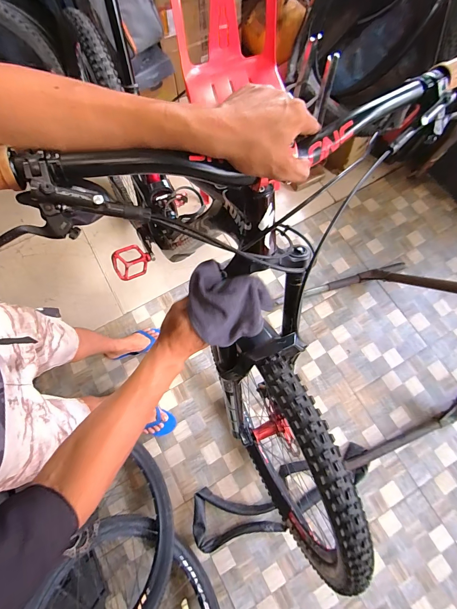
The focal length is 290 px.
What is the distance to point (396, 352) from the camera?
1.264 m

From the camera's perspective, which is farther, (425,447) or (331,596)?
(425,447)

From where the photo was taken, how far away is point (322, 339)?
50.80 inches

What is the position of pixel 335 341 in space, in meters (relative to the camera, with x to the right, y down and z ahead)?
(0.473, 0.161, 1.281)

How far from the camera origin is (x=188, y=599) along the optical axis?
3.225 ft

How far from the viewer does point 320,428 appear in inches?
20.22

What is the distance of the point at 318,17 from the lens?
4.321 feet

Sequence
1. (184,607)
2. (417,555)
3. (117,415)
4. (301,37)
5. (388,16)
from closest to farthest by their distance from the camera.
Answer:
1. (117,415)
2. (184,607)
3. (417,555)
4. (388,16)
5. (301,37)

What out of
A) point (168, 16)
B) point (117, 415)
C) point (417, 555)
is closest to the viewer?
point (117, 415)

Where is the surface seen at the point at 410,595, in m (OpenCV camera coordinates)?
(0.635, 1.017, 1.016)

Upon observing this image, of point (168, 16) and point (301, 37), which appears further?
point (301, 37)

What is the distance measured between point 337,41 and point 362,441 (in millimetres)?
1844

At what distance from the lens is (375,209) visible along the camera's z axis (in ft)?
4.836

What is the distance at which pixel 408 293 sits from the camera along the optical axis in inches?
53.01

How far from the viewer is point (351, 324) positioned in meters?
1.308

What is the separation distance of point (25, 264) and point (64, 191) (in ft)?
4.582

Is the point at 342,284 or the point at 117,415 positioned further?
the point at 342,284

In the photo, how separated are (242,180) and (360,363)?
45.00 inches

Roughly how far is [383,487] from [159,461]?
87.8 centimetres

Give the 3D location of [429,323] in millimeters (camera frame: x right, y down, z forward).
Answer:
(900, 84, 1305)

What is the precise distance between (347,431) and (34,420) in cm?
109.0

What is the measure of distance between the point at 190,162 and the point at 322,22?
1.618 m

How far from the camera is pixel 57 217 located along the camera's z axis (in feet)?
0.858
